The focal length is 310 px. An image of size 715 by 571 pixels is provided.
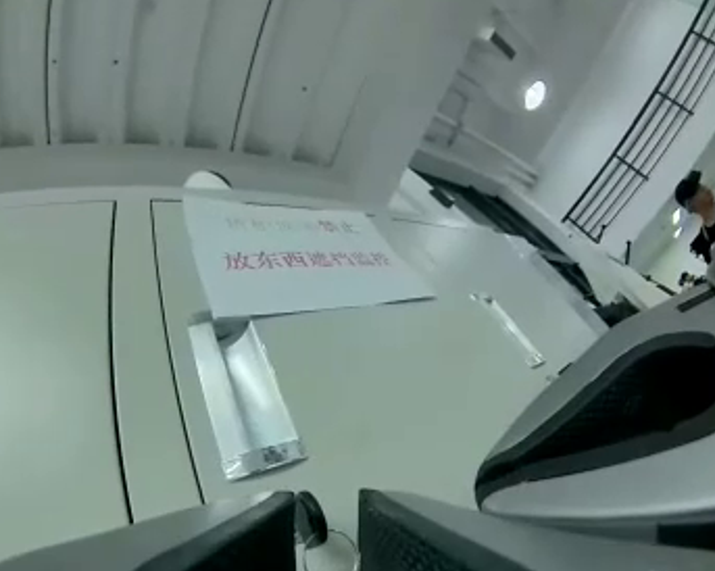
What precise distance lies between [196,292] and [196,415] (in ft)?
0.294

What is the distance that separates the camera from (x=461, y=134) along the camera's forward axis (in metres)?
4.463

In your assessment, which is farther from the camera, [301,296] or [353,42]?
[353,42]

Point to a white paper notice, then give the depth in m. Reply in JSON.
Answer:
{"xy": [305, 257], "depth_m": 0.279}

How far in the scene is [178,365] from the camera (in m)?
0.151

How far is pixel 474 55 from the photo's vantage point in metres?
3.872

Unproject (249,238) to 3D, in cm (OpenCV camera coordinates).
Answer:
(-9.3, -4.2, 26.7)

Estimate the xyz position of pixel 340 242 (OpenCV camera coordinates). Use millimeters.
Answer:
(-17, -44, 326)

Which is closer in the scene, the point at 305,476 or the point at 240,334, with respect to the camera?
the point at 305,476

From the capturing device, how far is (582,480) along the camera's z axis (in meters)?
0.065

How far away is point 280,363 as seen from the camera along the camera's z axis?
0.596 ft

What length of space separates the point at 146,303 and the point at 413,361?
0.190 metres

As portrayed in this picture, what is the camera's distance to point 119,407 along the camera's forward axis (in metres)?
0.120

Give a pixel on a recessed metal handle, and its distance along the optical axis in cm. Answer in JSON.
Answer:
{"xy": [242, 399], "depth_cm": 15.3}

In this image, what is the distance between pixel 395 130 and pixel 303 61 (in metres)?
0.473

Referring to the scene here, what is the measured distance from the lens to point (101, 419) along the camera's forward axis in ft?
0.365

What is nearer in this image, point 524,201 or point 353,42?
point 353,42

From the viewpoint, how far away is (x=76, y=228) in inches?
7.51

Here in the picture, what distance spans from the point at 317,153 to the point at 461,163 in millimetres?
3697
